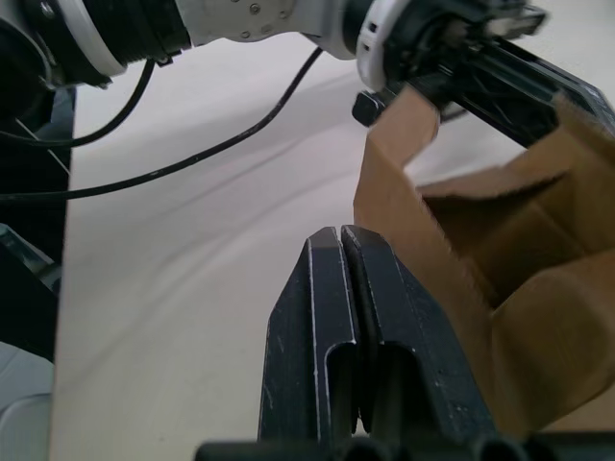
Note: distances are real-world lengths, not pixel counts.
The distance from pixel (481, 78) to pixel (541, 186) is 2.1 in.
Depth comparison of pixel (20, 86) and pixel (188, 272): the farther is pixel (188, 272).
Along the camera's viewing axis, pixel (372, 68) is 6.7 in out.
